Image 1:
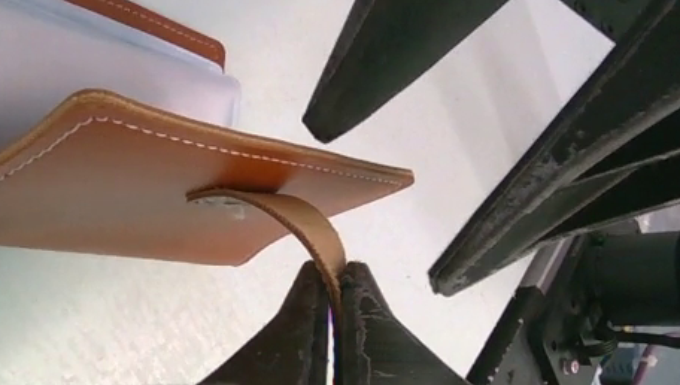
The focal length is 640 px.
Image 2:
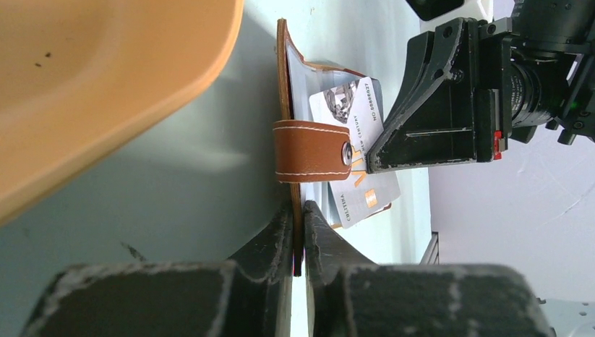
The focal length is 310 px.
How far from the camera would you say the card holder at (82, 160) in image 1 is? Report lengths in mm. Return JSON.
{"result_mm": 110}
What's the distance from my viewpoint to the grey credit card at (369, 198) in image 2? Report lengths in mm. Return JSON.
{"result_mm": 202}
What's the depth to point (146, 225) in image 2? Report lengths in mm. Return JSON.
{"result_mm": 94}
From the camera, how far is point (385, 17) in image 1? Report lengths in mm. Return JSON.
{"result_mm": 154}
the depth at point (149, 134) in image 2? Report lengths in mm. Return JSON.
{"result_mm": 96}
